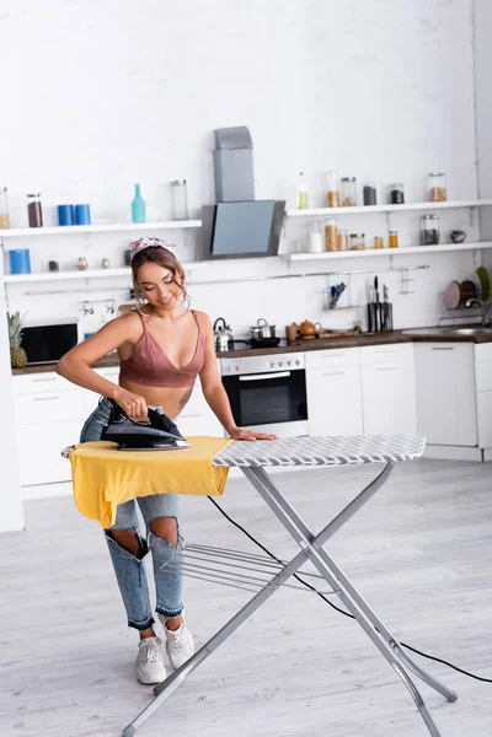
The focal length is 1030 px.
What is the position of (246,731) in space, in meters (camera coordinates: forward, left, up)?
(3.18, 0.00, -1.12)

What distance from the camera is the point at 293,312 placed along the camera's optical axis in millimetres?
7730

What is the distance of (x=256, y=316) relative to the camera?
7641 mm

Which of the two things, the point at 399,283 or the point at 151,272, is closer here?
the point at 151,272

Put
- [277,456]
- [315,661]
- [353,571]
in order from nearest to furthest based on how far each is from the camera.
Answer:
[277,456], [315,661], [353,571]

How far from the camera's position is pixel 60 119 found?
7.18 meters

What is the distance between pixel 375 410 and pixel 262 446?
4174 millimetres

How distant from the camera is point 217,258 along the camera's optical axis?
292 inches

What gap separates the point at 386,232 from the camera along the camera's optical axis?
7930 mm

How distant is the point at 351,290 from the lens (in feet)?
25.7

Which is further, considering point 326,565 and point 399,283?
point 399,283

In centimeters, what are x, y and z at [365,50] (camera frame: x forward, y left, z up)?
(768, -90, 238)

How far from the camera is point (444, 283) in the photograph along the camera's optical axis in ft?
26.5

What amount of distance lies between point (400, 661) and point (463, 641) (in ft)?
2.86

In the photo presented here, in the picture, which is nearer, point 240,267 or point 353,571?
point 353,571

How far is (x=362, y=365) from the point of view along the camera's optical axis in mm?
7160

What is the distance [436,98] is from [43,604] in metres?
5.16

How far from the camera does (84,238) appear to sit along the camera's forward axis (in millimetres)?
7285

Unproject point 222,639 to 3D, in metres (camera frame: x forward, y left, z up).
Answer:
(3.17, 0.07, -0.84)

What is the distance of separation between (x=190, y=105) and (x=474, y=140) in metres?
2.28

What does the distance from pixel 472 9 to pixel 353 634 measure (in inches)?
220

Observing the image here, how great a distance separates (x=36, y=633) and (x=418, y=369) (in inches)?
152

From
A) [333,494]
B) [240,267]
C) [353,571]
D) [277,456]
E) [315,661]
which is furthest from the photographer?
[240,267]
